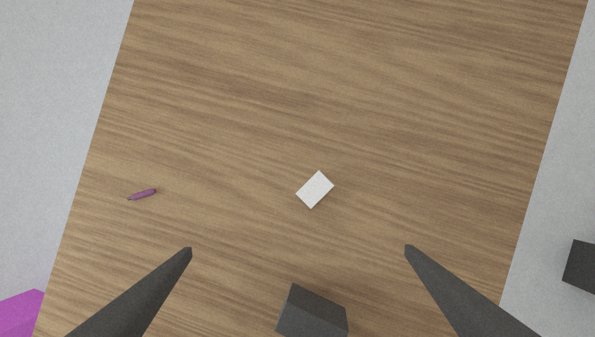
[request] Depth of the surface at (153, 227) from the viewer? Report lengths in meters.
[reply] The depth is 0.46 meters.
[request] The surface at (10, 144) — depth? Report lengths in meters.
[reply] 1.43 meters.
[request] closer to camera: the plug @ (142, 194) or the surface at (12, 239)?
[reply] the plug @ (142, 194)
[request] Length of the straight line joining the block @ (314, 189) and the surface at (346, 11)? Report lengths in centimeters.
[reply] About 30 centimeters apart.
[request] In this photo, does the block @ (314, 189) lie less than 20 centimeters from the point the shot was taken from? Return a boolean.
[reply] False
